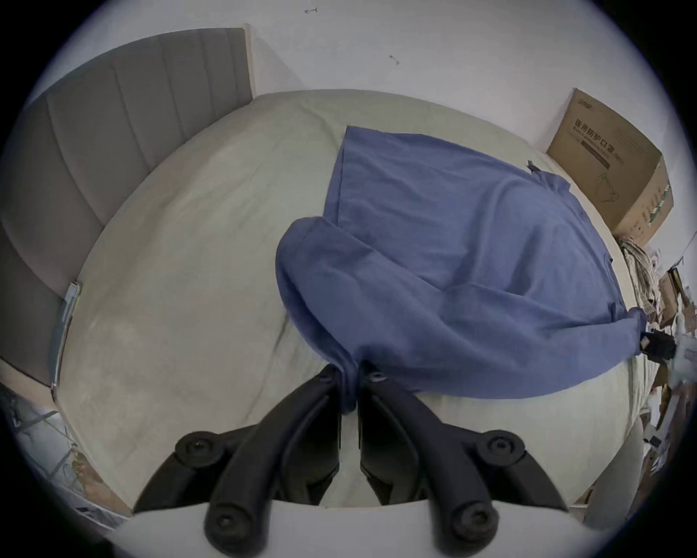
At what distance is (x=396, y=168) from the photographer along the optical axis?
9.27 inches

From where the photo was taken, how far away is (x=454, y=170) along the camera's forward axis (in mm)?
251

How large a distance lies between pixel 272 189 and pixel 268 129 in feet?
0.773

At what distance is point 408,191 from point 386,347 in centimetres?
17.0

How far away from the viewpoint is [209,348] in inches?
4.56

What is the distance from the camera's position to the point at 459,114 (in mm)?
547

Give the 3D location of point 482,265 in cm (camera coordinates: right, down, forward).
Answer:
(12.8, -1.4, 17.2)

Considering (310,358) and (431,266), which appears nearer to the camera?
(310,358)

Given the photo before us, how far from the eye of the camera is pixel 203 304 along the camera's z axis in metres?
0.132

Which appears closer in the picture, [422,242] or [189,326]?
[189,326]

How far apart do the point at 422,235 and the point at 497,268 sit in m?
0.087

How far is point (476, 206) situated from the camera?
8.33 inches

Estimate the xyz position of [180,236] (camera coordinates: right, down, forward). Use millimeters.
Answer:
(-177, -45, 167)

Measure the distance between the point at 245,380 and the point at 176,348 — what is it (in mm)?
64

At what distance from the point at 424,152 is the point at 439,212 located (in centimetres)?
14.6

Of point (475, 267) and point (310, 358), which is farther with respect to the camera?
point (475, 267)

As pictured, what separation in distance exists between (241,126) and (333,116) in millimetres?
212

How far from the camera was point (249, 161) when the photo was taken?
0.242m

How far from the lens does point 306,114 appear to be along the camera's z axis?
36.6cm

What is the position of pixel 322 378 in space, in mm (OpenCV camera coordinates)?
(-13, 48, 92)

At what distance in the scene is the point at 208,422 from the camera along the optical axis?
90mm

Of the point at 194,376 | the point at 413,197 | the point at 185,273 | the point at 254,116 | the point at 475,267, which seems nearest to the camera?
the point at 194,376

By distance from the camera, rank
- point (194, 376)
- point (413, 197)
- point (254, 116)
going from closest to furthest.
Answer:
1. point (194, 376)
2. point (413, 197)
3. point (254, 116)
